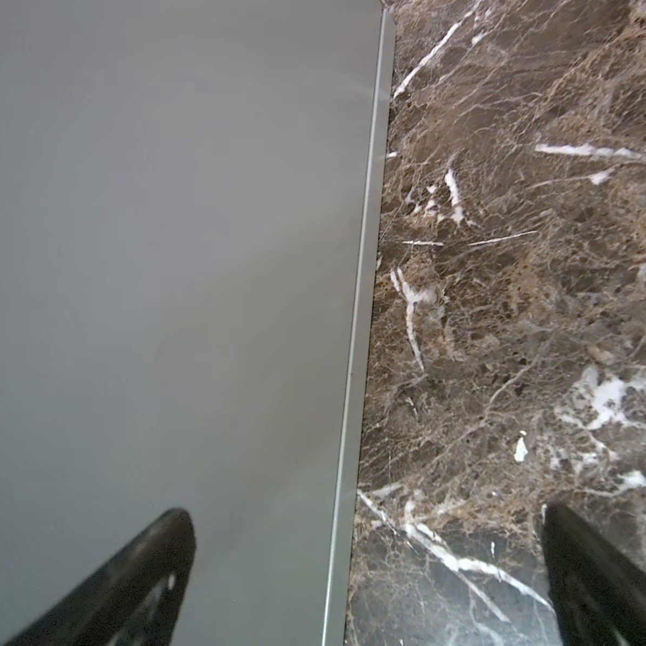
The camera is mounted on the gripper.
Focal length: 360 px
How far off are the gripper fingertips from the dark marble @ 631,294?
From the fingertips, the distance to the dark marble @ 631,294 comes to 17.1 cm.
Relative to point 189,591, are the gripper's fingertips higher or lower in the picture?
In the picture, the gripper's fingertips appear higher than point 189,591.
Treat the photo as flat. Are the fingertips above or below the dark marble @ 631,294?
In the photo, the fingertips are below the dark marble @ 631,294.
